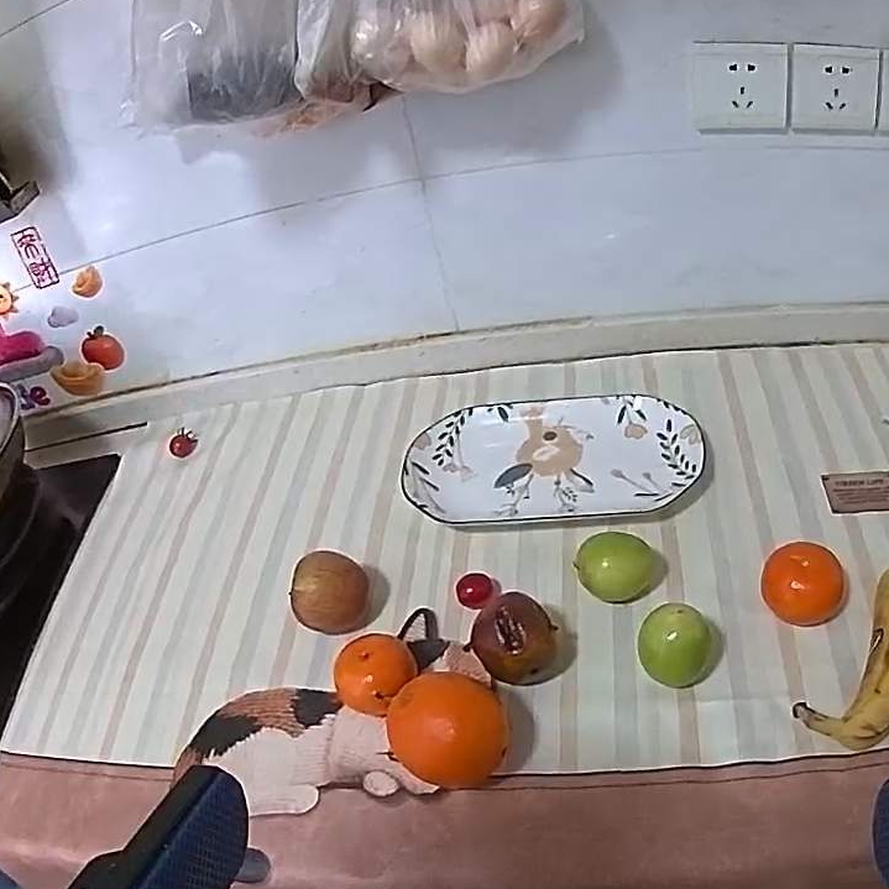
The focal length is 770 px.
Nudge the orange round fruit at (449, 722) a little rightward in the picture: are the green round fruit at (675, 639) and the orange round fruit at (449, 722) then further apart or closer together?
closer together
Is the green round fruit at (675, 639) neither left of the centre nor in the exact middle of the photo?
yes
